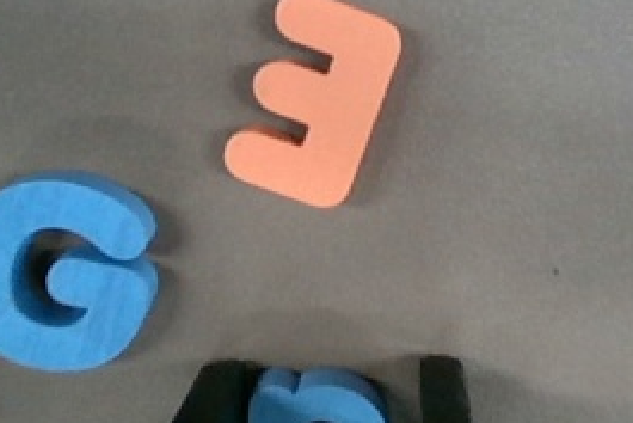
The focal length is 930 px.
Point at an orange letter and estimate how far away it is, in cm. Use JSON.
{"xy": [335, 101], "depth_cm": 14.4}
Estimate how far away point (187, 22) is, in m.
0.15
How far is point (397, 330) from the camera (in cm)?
15.6
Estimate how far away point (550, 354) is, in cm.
15.7
